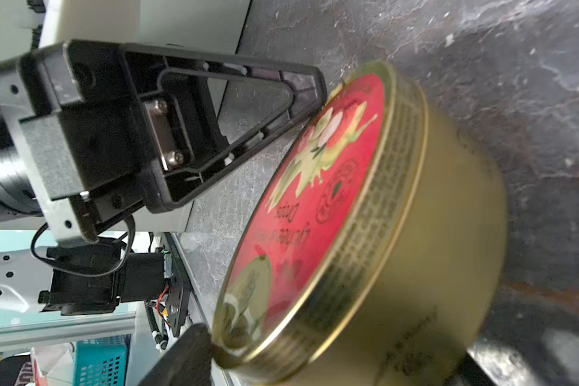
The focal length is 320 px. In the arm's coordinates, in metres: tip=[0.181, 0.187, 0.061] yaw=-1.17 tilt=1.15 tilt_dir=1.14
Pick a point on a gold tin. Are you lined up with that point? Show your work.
Gold tin: at (362, 277)
Going straight down, the gripper lands at: (313, 345)
Error right in the picture ~ 0.037 m
Error up in the picture ~ 0.020 m
Picture right, in the arm's axes = (cos(yaw), sin(yaw)) = (cos(-1.17), sin(-1.17)) = (0.390, -0.921)
Picture up, in the arm's axes = (-sin(yaw), cos(yaw)) = (0.921, 0.390)
Move = error right * picture right + error up * picture up = 0.037 * (0.390, -0.921) + 0.020 * (0.921, 0.390) = (0.033, -0.026) m
New position = tip + move = (0.181, 0.187) + (0.033, -0.026) = (0.214, 0.161) m
Length of the move = sqrt(0.033**2 + (-0.026)**2) = 0.042 m
Lined up (within 0.02 m)? 0.042 >= 0.02, so no
